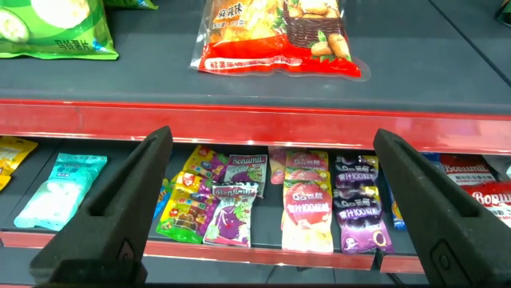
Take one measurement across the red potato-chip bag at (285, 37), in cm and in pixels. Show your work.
Real size: about 16.5 cm
Edge pixels: (198, 34), (348, 40)
Size in pixels = sqrt((348 - 198)^2 + (40 - 34)^2) = 150 px
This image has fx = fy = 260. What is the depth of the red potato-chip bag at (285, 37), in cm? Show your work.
Distance from the camera = focal length * real size / size in pixels = 260 * 16.5 / 150 = 28.6 cm
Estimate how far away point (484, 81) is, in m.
0.284
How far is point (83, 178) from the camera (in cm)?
66.1
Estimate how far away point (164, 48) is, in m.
0.335
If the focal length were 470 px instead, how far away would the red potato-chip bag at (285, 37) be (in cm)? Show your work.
Distance from the camera = focal length * real size / size in pixels = 470 * 16.5 / 150 = 51.7 cm
